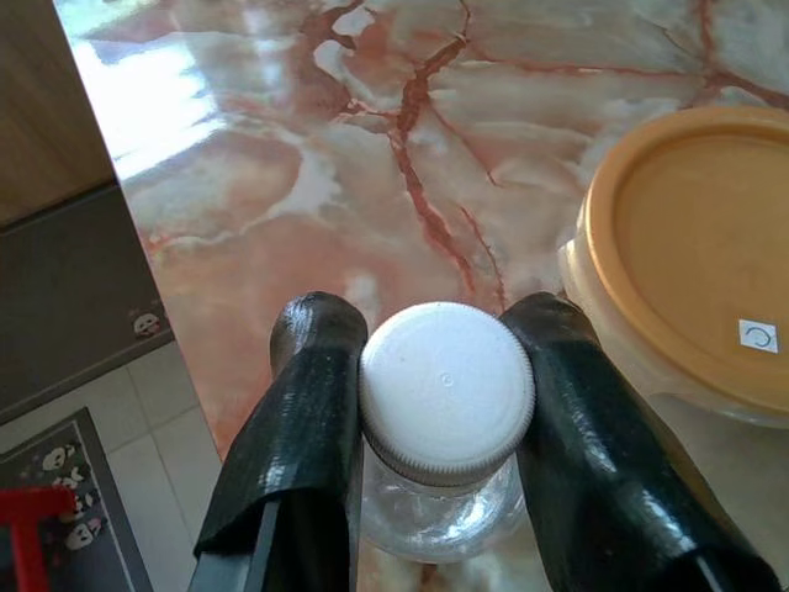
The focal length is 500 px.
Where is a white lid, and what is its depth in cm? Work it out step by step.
Position in the image: (448, 382)
Edge pixels: (447, 302), (447, 485)
Size in the image = 485 - 302 = 183 px
Physical size: about 2.9 cm
Depth = focal length * physical size / size in the image = 500 * 2.9 / 183 = 7.9 cm
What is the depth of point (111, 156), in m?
0.276
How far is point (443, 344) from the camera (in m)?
0.080
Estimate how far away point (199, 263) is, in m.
0.243
